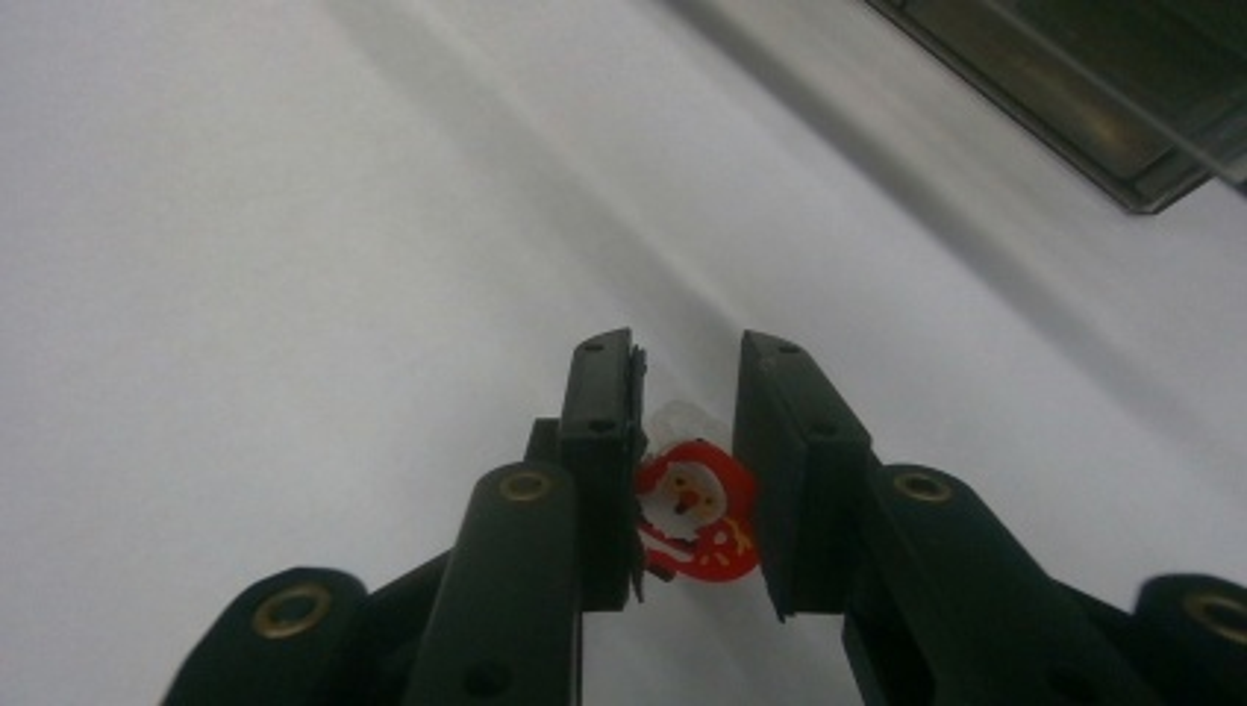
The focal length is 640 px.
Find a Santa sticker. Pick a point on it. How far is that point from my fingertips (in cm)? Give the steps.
Where the fingertips would meet: at (673, 389), depth ≈ 11.2 cm
Santa sticker: at (695, 486), depth ≈ 8.8 cm
Ahead = object depth - fingertip depth = 8.8 - 11.2 = -2.4 cm
Right of the fingertips ≈ 0.1 cm
Down from the fingertips ≈ 1.2 cm
Straight-line distance = √(ahead² + right² + down²) = √((-2.4)² + 0.1² + 1.2²) = 2.7 cm
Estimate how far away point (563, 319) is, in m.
0.138
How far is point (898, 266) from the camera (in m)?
0.147
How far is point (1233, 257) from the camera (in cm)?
15.4
